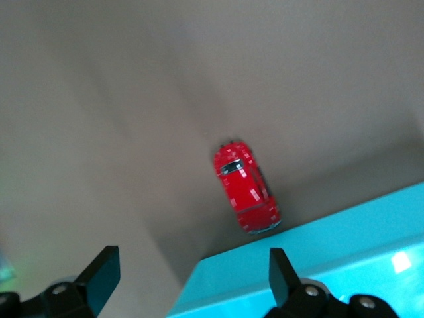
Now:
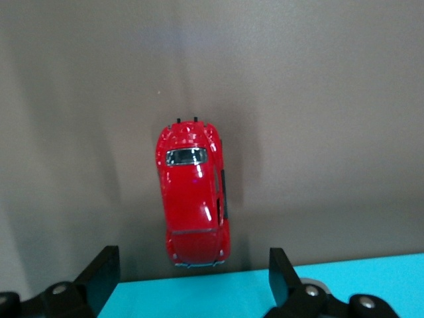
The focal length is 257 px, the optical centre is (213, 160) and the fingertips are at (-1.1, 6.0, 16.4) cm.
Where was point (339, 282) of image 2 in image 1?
[361, 219]
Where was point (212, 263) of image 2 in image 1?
[270, 226]
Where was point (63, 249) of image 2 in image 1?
[182, 240]
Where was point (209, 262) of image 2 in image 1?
[267, 226]
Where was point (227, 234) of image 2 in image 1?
[274, 204]
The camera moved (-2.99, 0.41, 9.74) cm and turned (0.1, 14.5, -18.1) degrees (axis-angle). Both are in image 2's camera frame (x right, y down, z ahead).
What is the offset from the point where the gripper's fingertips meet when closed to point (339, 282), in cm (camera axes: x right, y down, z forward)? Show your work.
Match in image 1: (361, 219)
Lens distortion: small
With the camera's turn undone = (361, 219) rotated by (-0.1, -14.5, 18.1) degrees = (263, 244)
Shift in x = 263 - 339 = -76 px
Pixels from centre = 263 - 213 = 50 px
Depth = (focal length · move right - pixels from centre · move ahead) / shift = (257 · (-2.99) - 50 · 9.74) / (-76) = (-768.43 - 487) / (-76) = -1255.43 / (-76) = 16.5 cm
Right of the camera = (x - centre x) · depth / focal length = (339 - 213) · 16.5 / 257 = 8.1 cm
Down from the camera = (y - centre y) · depth / focal length = (282 - 160) · 16.5 / 257 = 7.8 cm
From the fingertips = (right, down, depth) - fingertips = (8.1, 7.8, 16.5) - (-1.1, 6.0, 16.4) = (9.2, 1.8, 0.1) cm
Would closing now pinch that exact spot? no
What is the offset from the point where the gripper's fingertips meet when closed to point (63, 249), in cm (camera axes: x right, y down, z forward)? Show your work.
Match in image 1: (182, 240)
Lens distortion: small
With the camera's turn undone = (182, 240) rotated by (-0.1, -14.5, 18.1) degrees = (87, 221)
Shift in y = 221 - 249 = -28 px
Pixels from centre = 221 - 160 = 61 px
Depth = (focal length · move down - pixels from centre · move ahead) / shift = (257 · 0.41 - 61 · 9.74) / (-28) = (105.37 - 594.14) / (-28) = -488.77 / (-28) = 17.5 cm
Right of the camera ≈ -10.3 cm
Down from the camera ≈ 6.2 cm
From the fingertips = (right, down, depth) - fingertips = (-10.3, 6.2, 17.5) - (-1.1, 6.0, 16.4) = (-9.2, 0.2, 1.1) cm
Would closing now pinch that exact spot? no
